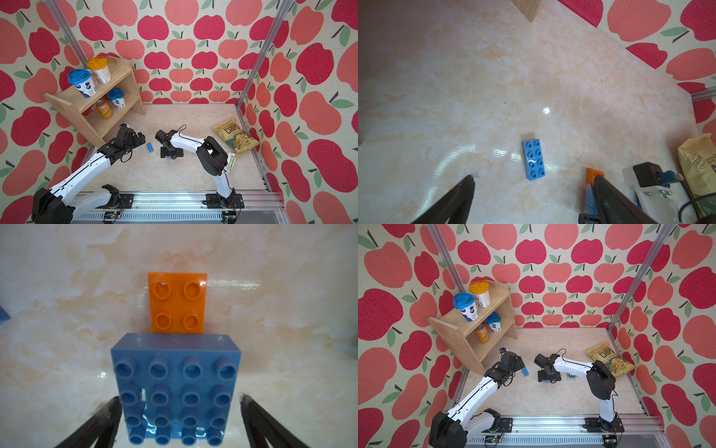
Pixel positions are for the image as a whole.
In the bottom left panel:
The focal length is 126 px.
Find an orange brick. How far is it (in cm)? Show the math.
Position in the image: (177, 303)
Edge pixels: (149, 302), (205, 303)
Apparent size = sqrt((205 - 149)^2 + (303 - 302)^2) = 56 px
True size ≈ 3.3 cm
Distance = focal length * true size / apparent size = 126 * 3.3 / 56 = 7.4 cm
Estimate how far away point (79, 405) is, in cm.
12.6
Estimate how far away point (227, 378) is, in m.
0.070
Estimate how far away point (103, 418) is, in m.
0.079
